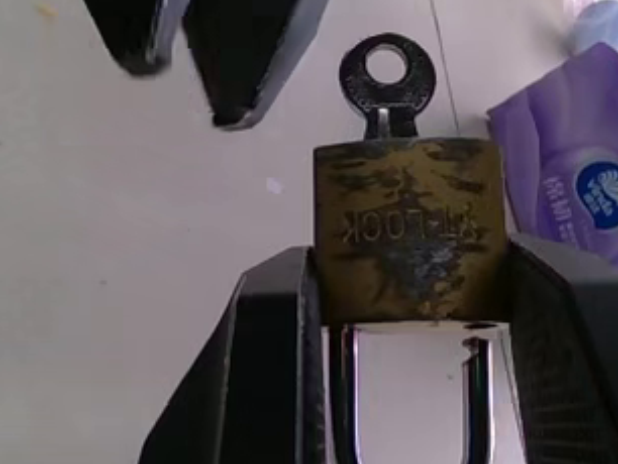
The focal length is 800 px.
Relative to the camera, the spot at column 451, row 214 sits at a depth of 0.099 m.
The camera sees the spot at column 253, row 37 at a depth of 0.112 m.
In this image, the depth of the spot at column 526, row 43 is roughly 0.381 m.
